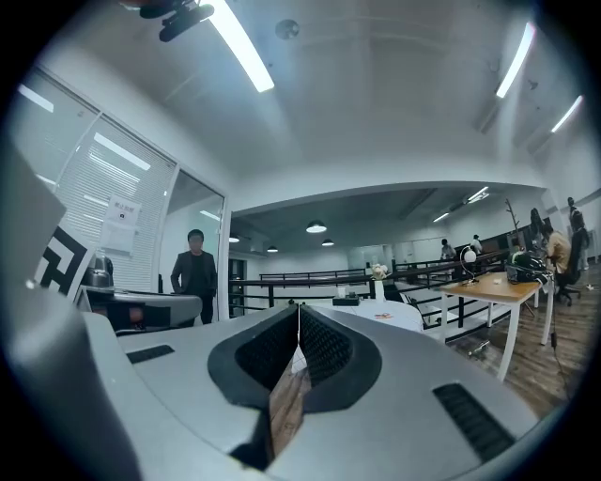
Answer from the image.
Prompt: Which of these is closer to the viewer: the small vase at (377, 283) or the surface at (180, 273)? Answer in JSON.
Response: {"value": "small vase at (377, 283)"}

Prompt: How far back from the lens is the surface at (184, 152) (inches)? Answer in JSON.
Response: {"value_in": 55.3}

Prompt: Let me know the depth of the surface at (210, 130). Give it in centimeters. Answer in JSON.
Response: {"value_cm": 179.8}

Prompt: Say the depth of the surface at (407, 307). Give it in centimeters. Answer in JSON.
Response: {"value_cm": 88.7}

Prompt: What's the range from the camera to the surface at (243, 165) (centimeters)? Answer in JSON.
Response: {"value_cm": 253.0}

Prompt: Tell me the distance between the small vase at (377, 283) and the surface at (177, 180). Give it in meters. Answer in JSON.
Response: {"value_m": 2.468}

